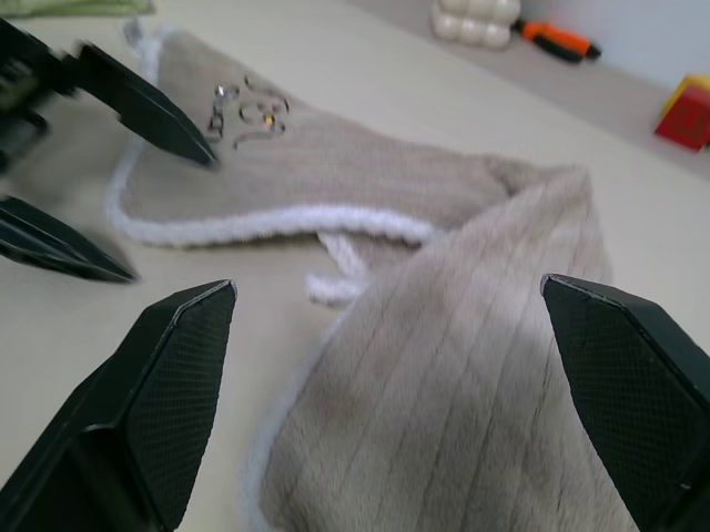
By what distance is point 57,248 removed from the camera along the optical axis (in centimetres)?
16.3

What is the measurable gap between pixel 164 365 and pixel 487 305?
12.1 centimetres

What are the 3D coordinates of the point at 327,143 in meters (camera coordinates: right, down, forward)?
(-0.013, -0.073, 0.258)

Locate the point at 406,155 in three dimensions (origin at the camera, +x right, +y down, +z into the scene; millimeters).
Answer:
(34, -66, 262)

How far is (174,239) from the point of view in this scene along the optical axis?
0.19 meters

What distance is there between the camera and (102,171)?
0.21 m

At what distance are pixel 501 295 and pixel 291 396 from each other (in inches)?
3.32

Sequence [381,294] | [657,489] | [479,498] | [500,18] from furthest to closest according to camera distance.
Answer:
[500,18]
[381,294]
[479,498]
[657,489]

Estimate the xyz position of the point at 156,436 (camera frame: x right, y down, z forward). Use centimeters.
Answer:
(-2.8, 2.5, 6.3)

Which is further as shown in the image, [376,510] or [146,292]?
[146,292]

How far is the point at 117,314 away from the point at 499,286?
0.14 meters

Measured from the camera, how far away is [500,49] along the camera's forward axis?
0.47 meters

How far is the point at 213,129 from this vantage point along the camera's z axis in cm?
24.8

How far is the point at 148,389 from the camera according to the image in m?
0.06

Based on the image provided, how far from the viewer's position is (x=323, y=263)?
0.629 ft

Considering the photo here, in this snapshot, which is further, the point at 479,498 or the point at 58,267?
the point at 58,267

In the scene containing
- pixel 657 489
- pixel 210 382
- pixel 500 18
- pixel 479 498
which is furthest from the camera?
pixel 500 18

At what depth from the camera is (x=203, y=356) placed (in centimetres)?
8.2

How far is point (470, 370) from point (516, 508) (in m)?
0.04

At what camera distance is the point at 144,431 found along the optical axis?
60 mm

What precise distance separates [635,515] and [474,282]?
10.4cm

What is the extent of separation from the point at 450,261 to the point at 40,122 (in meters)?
0.19
